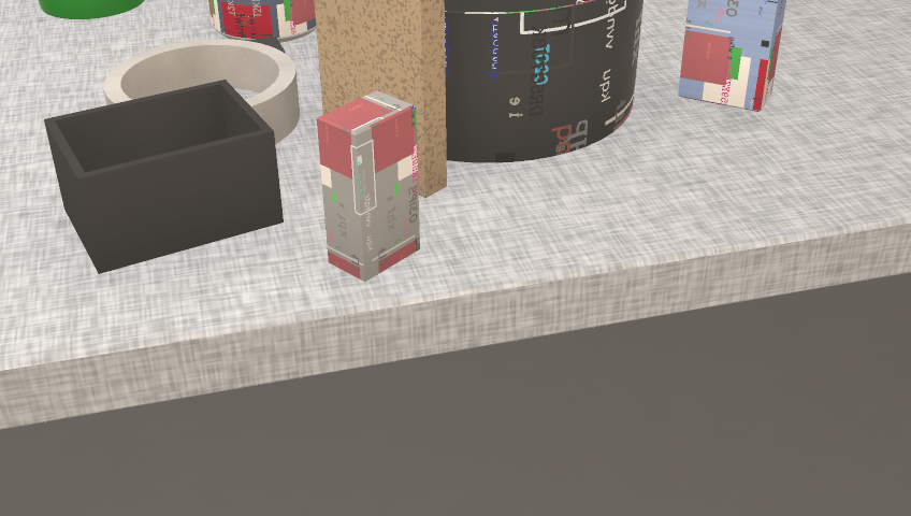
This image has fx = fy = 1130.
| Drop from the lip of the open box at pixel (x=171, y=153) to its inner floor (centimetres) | 4 |
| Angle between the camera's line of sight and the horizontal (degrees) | 33 |
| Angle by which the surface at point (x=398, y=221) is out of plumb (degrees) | 0 |
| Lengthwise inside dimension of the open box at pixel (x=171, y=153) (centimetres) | 7 |
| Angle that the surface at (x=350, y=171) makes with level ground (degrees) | 90 |
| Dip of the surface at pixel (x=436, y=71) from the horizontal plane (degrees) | 90 |
